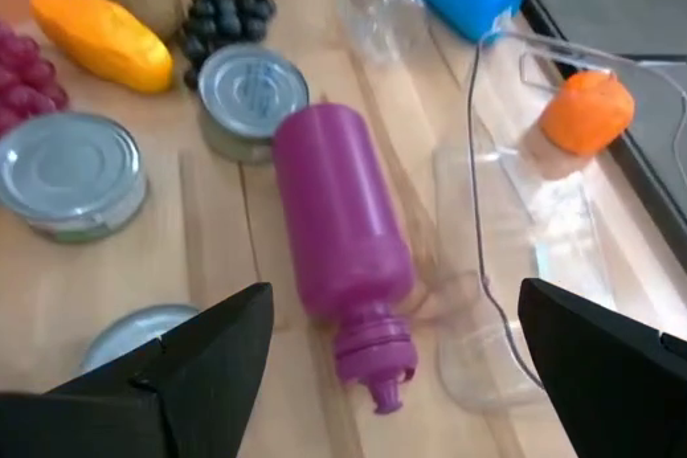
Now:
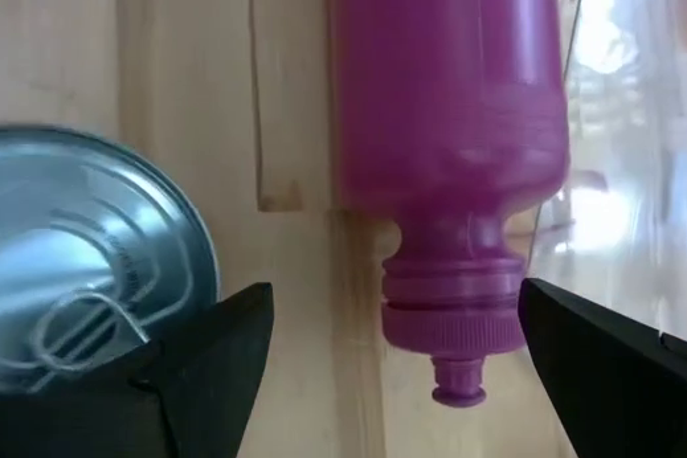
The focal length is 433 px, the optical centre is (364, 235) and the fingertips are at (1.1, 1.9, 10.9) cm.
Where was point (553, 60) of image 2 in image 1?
[390, 224]
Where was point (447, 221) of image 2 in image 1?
[358, 307]
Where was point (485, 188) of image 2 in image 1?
[370, 285]
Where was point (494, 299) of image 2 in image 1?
[387, 338]
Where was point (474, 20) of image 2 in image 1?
[350, 216]
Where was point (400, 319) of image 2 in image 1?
[342, 363]
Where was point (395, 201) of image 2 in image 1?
[327, 304]
